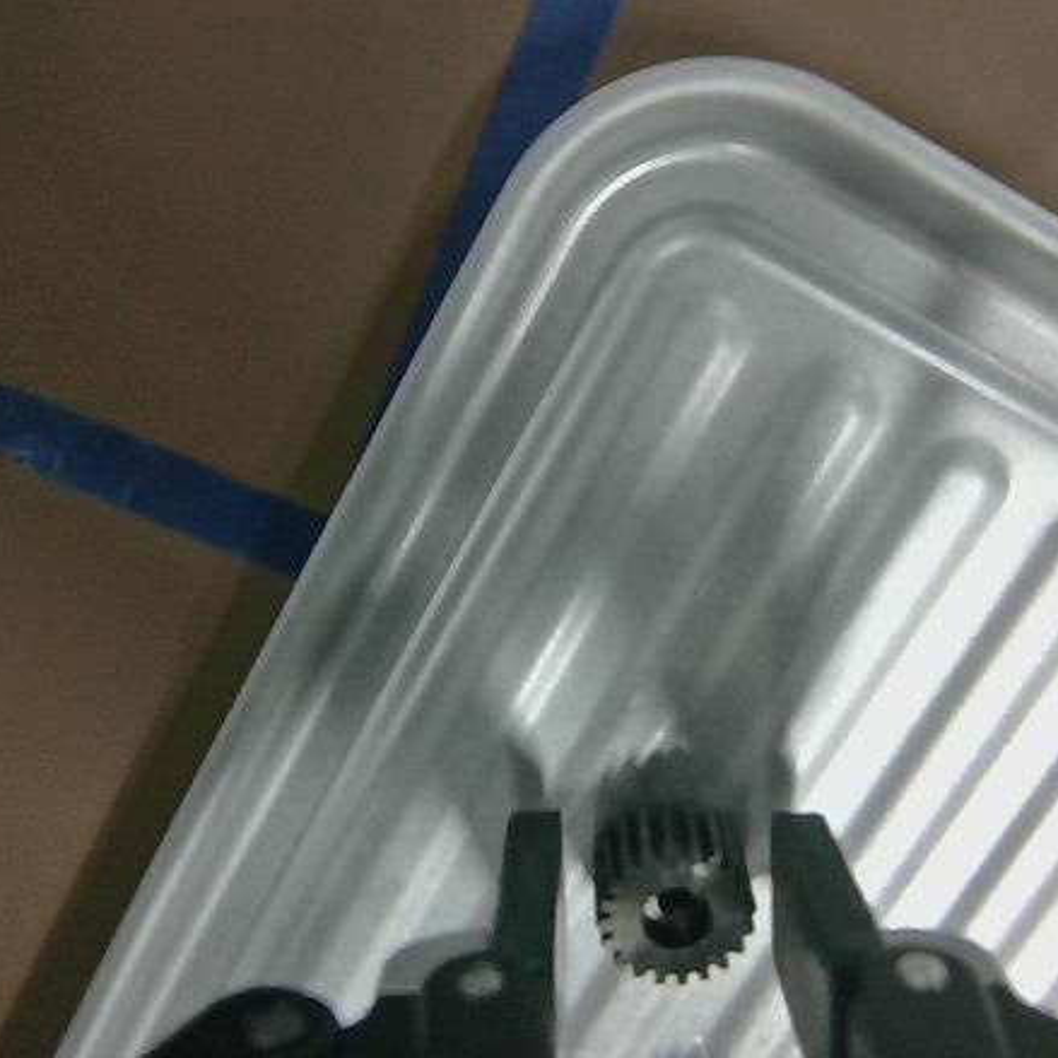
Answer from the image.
Determine the physical width of the gear at [671, 883]. Measure in inches. Digits only. 0.8
Distance of the ridged metal tray at [796, 461] from the lens? Measure in inches. Digits only. 5.8
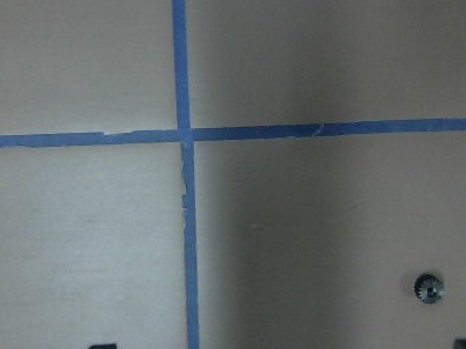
Distance of the gear at [428, 286] from the lens? Measure in inches. Digits only. 17.6
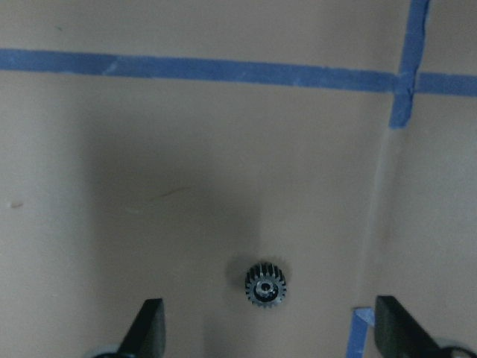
Distance of the gear at [265, 285] from the lens? Measure in inches. Digits only. 7.9
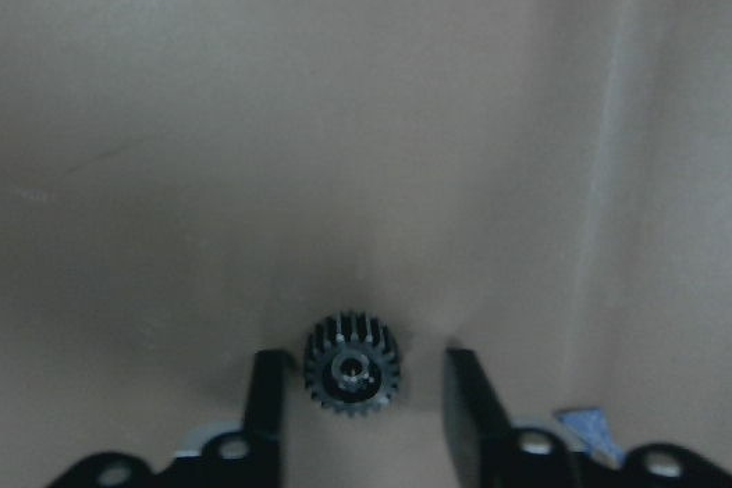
Distance of the gear at [352, 362] from the lens? Measure in inches. Digits only. 6.1
